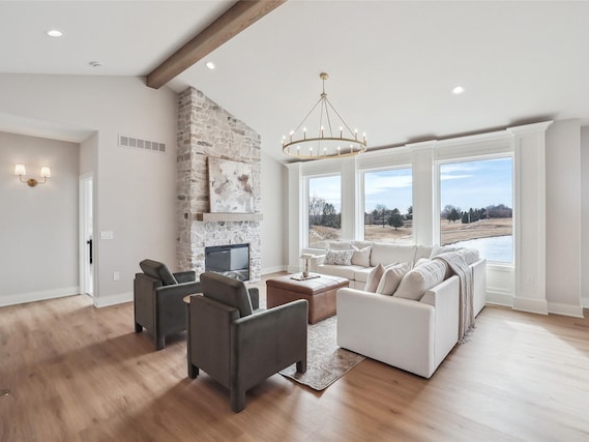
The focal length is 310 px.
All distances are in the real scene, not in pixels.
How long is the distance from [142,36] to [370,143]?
160 inches

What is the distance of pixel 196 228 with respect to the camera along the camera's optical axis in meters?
5.47

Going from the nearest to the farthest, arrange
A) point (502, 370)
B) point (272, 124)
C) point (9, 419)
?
point (9, 419), point (502, 370), point (272, 124)

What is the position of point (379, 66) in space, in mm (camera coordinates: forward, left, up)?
(4037, -1100, 2001)

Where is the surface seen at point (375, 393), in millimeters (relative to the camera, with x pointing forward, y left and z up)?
(2486, -645, -1382)

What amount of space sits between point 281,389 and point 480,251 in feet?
13.8

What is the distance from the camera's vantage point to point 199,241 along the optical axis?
5.51m

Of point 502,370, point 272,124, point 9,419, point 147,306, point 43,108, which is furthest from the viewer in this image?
point 272,124

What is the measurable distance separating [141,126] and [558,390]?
617cm

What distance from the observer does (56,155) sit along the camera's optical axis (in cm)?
522

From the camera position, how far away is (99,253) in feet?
15.5

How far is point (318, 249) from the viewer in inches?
286

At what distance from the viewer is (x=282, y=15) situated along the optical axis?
356cm

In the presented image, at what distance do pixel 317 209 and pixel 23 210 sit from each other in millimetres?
5457

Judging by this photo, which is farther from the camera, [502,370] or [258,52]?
[258,52]

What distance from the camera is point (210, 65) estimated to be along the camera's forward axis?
185 inches

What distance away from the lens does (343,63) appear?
4086mm

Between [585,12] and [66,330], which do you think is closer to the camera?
[585,12]

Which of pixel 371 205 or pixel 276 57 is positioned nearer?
pixel 276 57

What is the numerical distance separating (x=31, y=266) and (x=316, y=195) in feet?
18.1

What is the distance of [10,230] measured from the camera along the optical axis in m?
4.78

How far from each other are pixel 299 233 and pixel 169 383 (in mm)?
5109

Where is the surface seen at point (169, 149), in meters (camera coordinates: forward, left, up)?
(5.57, 2.26, 1.29)
